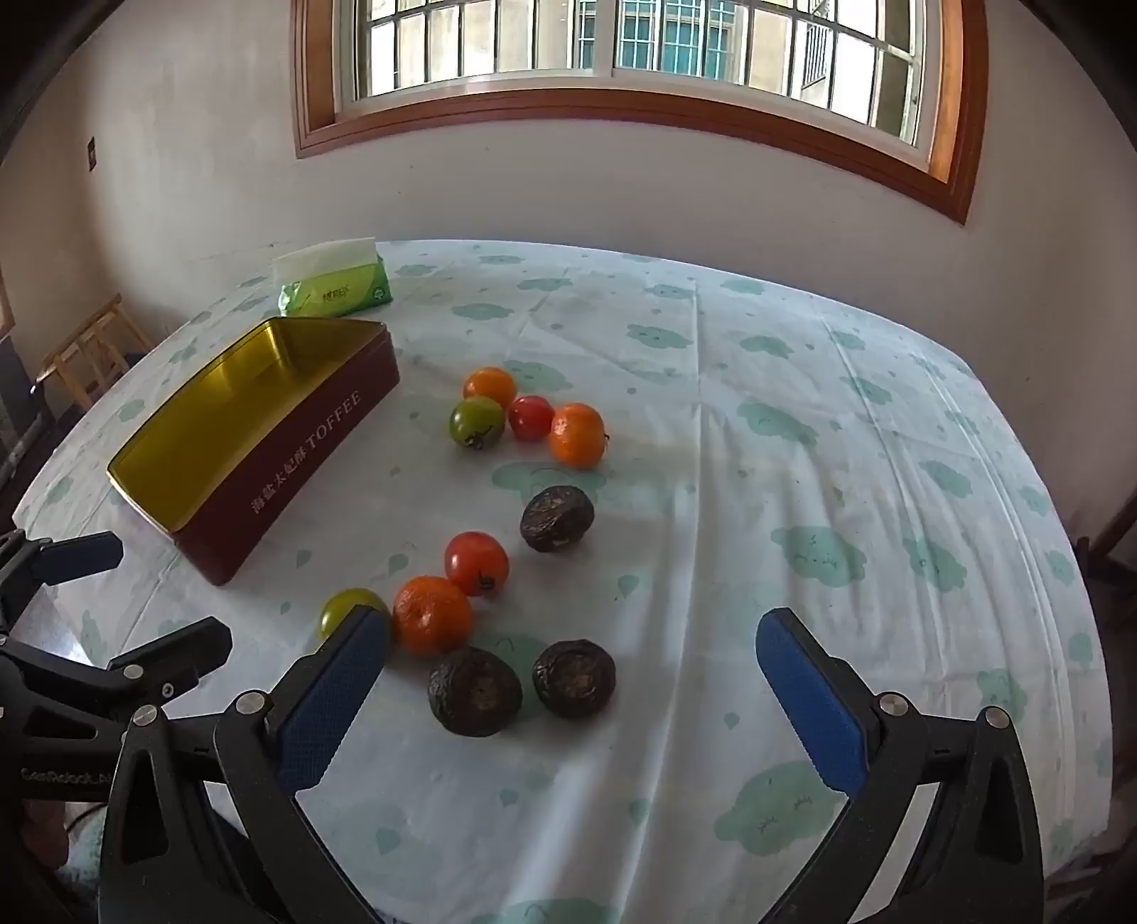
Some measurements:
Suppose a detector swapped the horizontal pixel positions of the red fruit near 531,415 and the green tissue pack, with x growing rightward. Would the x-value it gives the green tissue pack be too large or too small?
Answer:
too large
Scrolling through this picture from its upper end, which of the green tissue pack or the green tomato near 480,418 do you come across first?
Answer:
the green tissue pack
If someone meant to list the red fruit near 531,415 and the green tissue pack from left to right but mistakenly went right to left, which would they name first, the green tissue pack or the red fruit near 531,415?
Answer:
the red fruit
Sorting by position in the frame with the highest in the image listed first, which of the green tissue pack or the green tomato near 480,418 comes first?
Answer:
the green tissue pack
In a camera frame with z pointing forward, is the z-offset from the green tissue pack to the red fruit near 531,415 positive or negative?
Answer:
negative
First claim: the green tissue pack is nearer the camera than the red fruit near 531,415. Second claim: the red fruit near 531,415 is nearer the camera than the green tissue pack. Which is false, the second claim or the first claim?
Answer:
the first claim
